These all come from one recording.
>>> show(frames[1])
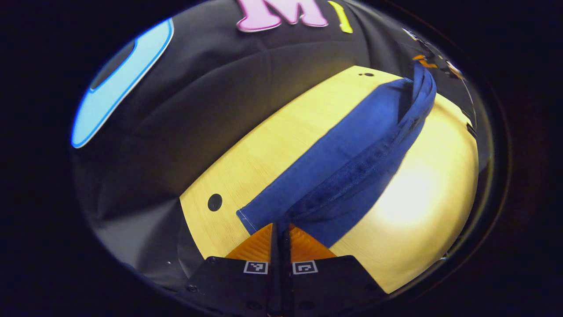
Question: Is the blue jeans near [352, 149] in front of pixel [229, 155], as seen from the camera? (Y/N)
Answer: Y

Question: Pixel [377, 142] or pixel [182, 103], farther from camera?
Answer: pixel [377, 142]

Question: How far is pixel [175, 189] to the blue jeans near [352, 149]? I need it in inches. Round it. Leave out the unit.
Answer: 20

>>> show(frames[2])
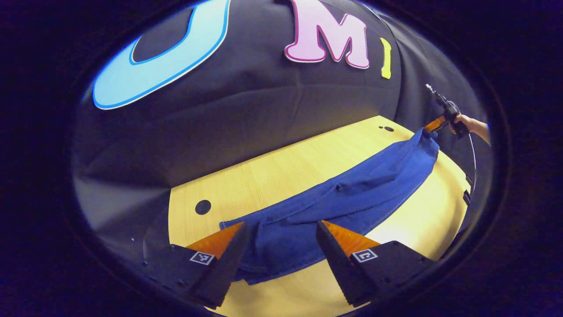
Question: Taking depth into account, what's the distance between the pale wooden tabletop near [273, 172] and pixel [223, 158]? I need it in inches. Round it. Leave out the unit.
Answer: 6

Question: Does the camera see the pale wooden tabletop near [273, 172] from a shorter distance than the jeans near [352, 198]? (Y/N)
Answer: N

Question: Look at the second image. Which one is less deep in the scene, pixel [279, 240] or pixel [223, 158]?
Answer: pixel [279, 240]

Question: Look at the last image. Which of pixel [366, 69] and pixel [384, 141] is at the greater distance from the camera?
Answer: pixel [384, 141]

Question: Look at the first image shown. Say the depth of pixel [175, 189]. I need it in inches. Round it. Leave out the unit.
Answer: 14

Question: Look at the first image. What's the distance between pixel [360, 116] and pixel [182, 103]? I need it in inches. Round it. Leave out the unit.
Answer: 17

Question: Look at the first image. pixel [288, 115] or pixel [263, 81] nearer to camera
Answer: pixel [263, 81]

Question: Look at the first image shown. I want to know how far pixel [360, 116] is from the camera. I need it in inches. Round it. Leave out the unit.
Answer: 13

